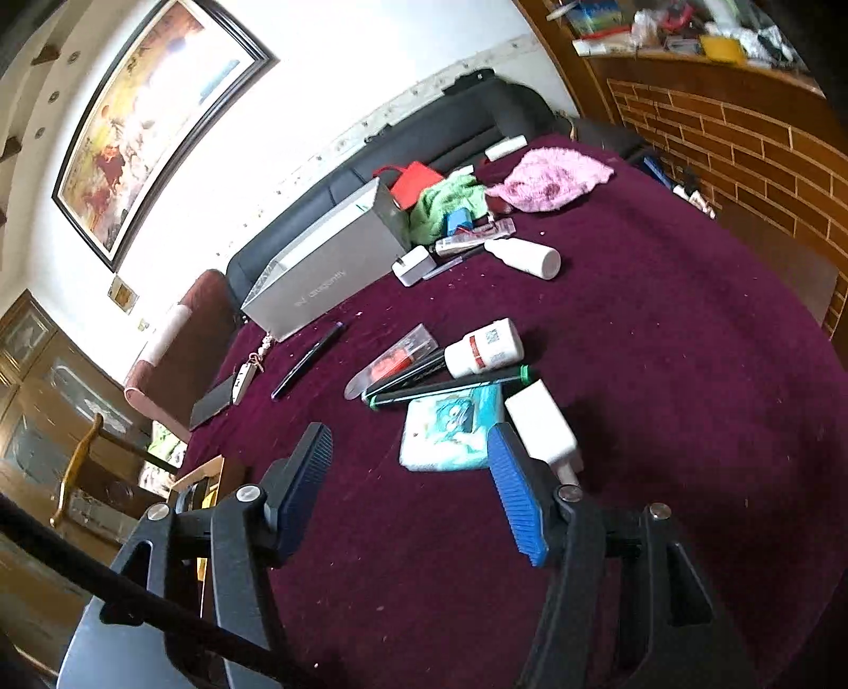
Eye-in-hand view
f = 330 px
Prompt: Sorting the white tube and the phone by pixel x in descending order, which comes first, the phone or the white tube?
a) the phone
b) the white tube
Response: b

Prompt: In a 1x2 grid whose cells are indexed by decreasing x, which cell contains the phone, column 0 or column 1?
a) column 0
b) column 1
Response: b

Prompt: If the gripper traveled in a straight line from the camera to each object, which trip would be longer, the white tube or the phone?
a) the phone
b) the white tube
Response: a

